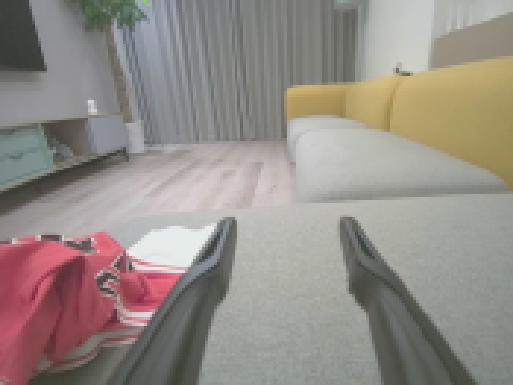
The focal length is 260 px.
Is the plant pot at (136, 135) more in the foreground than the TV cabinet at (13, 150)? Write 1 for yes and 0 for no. 0
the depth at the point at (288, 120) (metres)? 2.98
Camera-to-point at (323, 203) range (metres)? 0.47
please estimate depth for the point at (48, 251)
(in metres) 0.20
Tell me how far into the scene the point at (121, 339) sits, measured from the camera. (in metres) 0.23
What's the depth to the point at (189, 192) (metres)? 1.76
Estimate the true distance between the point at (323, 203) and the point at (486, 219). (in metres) 0.25
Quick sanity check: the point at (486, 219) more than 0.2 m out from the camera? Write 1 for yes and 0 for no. 1
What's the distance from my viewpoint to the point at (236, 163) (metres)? 2.43
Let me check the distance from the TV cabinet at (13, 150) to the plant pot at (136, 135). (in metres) 1.48
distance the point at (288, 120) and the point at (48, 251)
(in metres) 2.95
